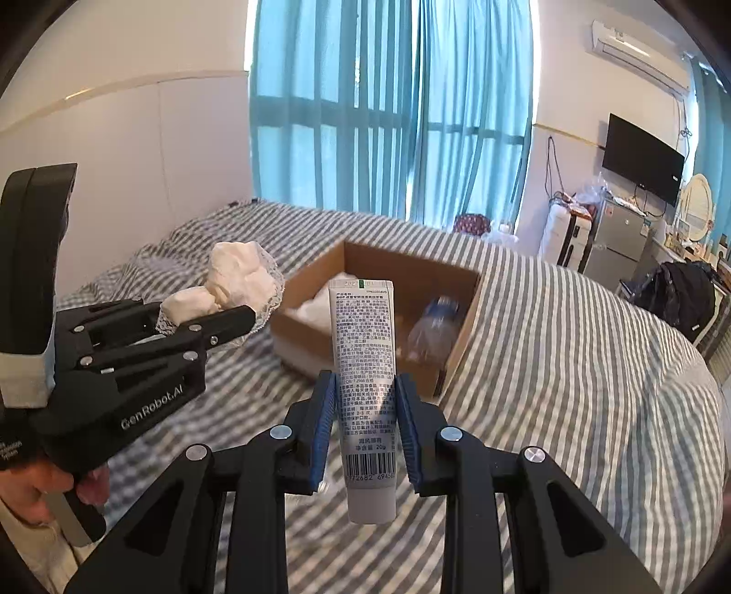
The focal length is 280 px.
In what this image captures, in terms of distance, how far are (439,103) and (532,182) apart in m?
0.953

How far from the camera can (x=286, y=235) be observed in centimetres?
67.3

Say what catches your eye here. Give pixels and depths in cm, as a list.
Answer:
- barcode (371,464): 10.5 cm

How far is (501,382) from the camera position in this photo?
12.77 inches

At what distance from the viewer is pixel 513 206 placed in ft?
6.295

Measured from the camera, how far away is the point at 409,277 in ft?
1.351

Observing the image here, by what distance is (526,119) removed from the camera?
1513 mm

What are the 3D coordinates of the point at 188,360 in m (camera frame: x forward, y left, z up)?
(0.098, 0.073, -0.022)

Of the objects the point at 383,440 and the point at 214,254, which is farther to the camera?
the point at 214,254

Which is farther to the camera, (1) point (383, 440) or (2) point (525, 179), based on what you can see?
(2) point (525, 179)

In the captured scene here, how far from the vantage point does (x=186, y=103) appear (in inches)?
20.17

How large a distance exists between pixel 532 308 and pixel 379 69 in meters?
1.671

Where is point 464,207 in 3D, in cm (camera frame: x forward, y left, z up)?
(216.5, -82.9, 84.0)

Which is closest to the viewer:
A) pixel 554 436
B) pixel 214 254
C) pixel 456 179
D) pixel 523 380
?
pixel 214 254

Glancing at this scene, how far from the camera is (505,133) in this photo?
1677 millimetres

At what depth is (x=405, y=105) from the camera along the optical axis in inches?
66.55

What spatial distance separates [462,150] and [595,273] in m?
1.370

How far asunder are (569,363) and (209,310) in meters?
0.432
